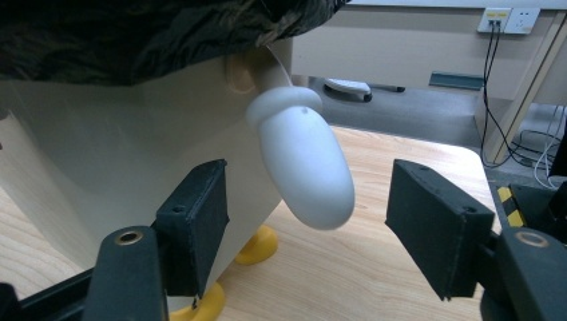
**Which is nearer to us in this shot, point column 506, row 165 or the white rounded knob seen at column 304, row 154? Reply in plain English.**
Should be the white rounded knob seen at column 304, row 154.

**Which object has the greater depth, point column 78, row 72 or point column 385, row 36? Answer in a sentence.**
My answer is point column 385, row 36.

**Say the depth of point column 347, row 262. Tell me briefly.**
26.8 centimeters, roughly.

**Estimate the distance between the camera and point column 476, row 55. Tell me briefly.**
Looks like 118.1 centimeters.

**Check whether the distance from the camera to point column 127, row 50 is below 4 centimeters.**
no

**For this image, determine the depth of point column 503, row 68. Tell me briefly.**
About 116.7 centimeters from the camera.

